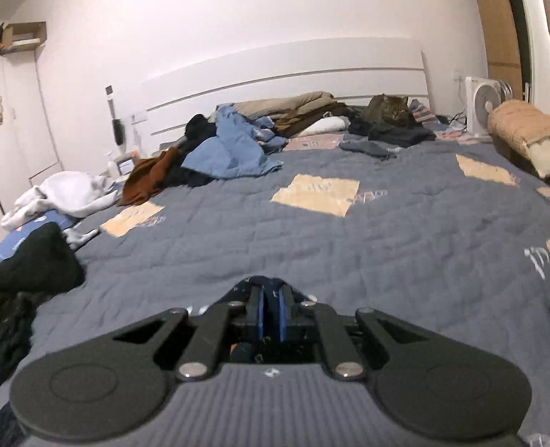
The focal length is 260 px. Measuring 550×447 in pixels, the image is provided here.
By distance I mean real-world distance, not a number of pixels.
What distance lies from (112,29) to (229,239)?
1922 millimetres

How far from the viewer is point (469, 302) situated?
271 mm

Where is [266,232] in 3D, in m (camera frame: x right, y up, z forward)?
(-0.016, -0.018, 0.527)

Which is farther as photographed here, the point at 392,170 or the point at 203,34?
the point at 203,34

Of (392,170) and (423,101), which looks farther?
(423,101)

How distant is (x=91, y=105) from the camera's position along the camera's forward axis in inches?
60.99

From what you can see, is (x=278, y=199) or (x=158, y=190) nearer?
(x=278, y=199)

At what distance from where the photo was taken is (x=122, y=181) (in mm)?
1213

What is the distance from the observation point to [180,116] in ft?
4.922

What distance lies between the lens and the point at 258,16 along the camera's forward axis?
3.955 ft

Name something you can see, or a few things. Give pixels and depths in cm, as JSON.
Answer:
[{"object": "grey quilted bed", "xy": [382, 246], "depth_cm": 41.8}]

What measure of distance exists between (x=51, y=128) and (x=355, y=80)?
2464 mm

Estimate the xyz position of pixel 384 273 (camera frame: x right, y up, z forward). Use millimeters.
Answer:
(159, -72, 360)

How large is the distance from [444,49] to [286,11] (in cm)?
100.1

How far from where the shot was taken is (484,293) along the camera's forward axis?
273 mm

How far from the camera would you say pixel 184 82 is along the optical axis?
1.397 m

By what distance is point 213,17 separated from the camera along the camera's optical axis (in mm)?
1222

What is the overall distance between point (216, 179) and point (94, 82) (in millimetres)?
1600
